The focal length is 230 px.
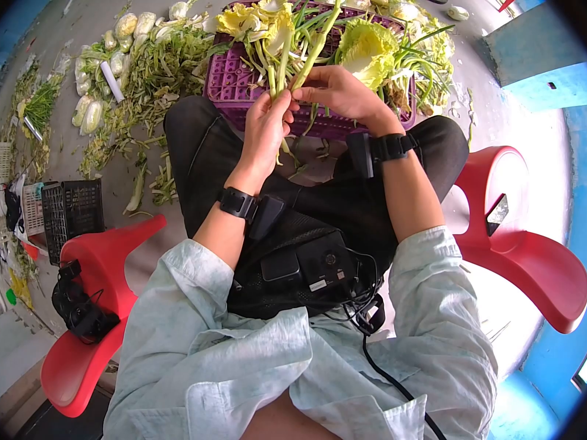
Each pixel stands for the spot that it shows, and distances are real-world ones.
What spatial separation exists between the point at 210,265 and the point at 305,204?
184 millimetres

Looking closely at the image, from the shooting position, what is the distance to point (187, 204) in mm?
392

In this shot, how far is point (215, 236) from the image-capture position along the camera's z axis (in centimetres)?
31.1

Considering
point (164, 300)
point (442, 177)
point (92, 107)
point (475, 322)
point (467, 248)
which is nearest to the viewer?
point (475, 322)

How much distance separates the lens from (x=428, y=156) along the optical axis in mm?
337

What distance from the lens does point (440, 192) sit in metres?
0.346

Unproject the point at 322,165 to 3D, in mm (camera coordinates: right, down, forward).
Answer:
(121, -229, 922)

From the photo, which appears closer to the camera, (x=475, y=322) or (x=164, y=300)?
(x=475, y=322)

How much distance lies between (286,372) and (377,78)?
0.592 m

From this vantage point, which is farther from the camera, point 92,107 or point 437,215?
point 92,107

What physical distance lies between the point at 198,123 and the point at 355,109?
0.290 meters

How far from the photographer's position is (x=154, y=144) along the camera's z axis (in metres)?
0.892

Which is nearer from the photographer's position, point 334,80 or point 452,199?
point 334,80

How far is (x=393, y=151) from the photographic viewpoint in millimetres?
287

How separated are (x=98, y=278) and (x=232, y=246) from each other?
2.081 feet

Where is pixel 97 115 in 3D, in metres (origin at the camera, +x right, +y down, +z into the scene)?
(-1.079, -0.601, 0.798)

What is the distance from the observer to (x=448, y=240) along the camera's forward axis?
0.280 metres

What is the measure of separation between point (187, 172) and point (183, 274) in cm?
20.3

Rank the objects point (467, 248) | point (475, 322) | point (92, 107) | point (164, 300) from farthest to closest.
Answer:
point (92, 107), point (467, 248), point (164, 300), point (475, 322)

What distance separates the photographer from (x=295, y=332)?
0.688 ft

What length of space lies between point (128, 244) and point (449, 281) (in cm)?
92.1

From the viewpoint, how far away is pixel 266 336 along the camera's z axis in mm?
198

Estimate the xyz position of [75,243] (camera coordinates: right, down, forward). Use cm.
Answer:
(-84.3, 8.6, 56.4)
